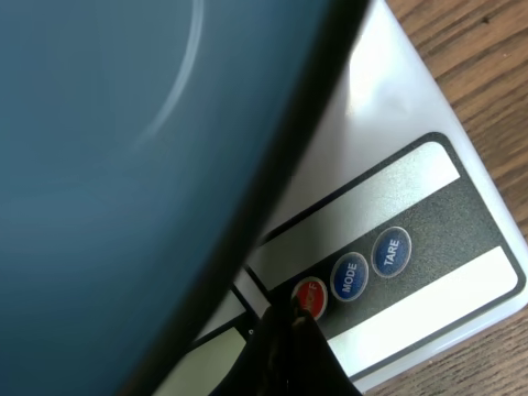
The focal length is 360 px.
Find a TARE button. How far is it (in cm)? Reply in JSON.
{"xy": [393, 245], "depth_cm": 10.4}
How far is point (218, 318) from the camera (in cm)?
11.2
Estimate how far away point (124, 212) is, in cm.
11.8
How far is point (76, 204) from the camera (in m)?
0.119
